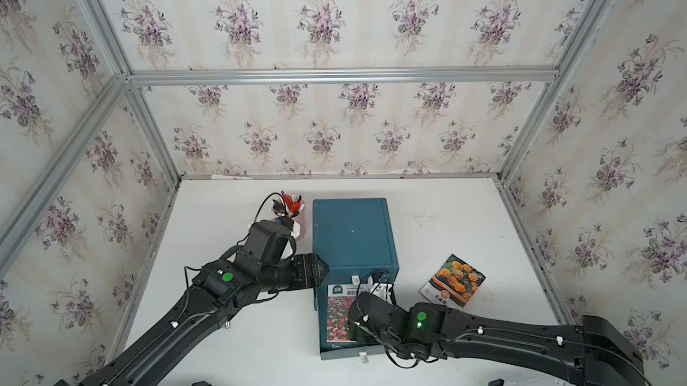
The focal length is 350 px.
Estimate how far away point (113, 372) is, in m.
0.413
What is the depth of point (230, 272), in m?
0.525
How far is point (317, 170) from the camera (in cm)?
125.0
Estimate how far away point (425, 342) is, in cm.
53.5
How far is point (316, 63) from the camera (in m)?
0.968
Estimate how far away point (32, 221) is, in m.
0.624
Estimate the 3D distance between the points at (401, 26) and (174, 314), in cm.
85.3
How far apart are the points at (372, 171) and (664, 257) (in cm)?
79.7
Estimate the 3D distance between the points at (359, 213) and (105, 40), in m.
0.758
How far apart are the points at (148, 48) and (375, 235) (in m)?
0.762
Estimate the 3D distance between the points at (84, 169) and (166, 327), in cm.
57.1
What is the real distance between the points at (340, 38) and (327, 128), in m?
0.287
